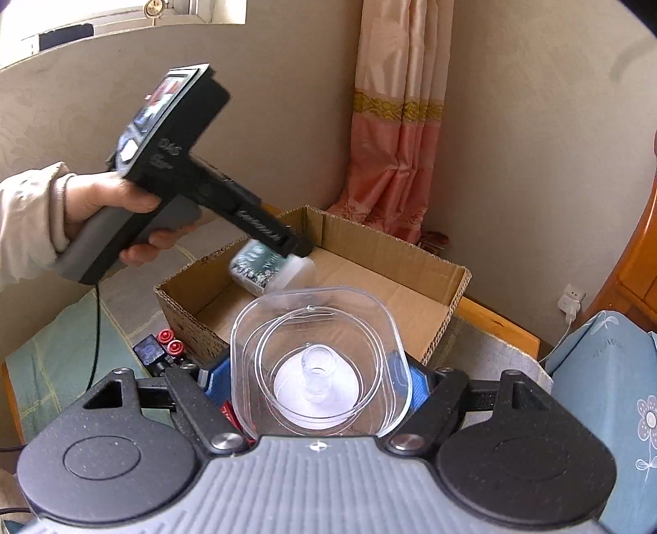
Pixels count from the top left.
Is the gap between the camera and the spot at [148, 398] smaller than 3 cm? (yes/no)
No.
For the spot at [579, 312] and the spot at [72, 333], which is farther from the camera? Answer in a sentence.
I think the spot at [579, 312].
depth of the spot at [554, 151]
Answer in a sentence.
It's roughly 66.3 cm from the lens.
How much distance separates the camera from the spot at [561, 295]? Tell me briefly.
Somewhere near 84.3 cm.
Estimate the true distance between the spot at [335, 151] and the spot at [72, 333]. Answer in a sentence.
It's about 77.7 cm.
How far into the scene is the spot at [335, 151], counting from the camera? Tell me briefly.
Close to 82.3 cm.
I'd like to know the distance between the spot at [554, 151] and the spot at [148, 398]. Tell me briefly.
107.2 cm
